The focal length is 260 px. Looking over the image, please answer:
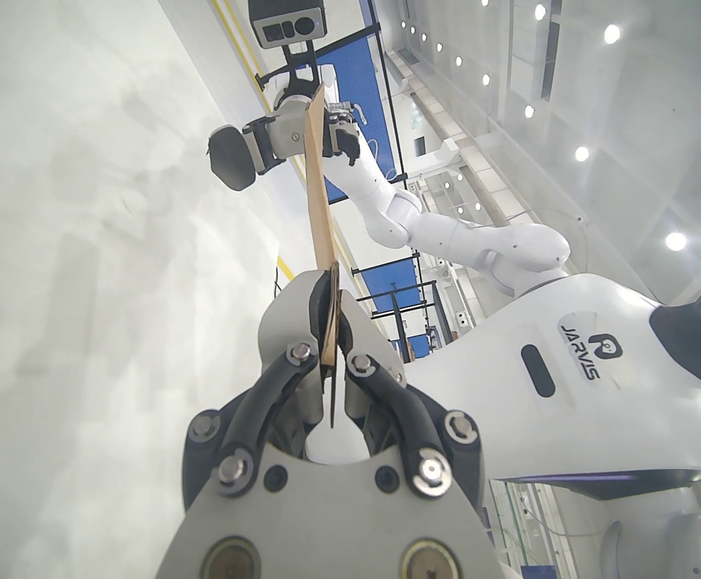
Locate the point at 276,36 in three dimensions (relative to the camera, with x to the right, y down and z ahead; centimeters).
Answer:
(-5.4, -23.9, 22.9)

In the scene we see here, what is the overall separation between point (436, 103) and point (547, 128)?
8.158 feet

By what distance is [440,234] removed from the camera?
19.50 inches

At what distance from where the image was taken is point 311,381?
0.291 ft

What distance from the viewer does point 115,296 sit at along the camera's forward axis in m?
0.231

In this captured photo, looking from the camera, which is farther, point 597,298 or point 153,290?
point 597,298

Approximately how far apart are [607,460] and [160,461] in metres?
0.464

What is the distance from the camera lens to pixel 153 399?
244mm

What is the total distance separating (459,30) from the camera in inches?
177.39

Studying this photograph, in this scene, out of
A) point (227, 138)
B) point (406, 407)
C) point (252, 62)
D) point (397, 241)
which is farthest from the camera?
point (252, 62)

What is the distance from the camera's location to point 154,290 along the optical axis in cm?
27.4

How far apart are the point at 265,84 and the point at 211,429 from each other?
3.099 metres

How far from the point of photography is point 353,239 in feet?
13.202

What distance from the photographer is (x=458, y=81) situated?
5.149 meters

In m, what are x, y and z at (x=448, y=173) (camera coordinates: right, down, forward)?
(2.524, -2.677, 5.722)

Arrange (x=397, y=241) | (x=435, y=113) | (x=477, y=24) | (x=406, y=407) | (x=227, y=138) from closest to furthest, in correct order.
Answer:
(x=406, y=407), (x=227, y=138), (x=397, y=241), (x=477, y=24), (x=435, y=113)

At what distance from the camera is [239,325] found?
41.2 centimetres

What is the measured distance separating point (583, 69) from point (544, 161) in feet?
4.466

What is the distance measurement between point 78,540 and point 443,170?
6647 mm

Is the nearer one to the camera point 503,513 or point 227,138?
point 227,138

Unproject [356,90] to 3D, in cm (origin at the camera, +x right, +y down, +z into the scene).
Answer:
(20.9, -197.1, 246.1)

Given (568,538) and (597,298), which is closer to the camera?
(597,298)

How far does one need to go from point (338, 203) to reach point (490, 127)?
12.339 ft
